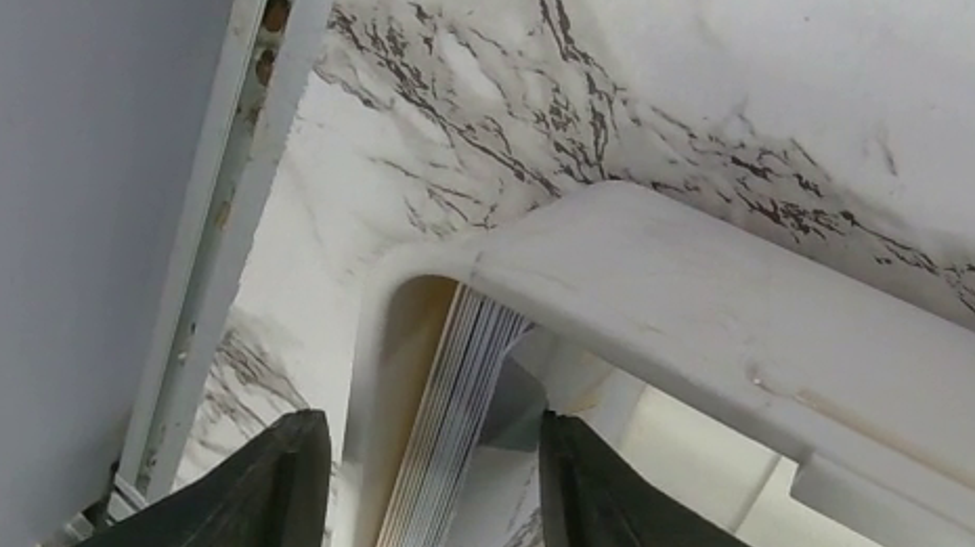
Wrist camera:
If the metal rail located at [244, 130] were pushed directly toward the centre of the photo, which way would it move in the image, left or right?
Right.

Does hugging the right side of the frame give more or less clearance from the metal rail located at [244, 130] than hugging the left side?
More.

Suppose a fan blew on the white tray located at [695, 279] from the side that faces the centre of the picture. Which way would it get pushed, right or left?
Right.

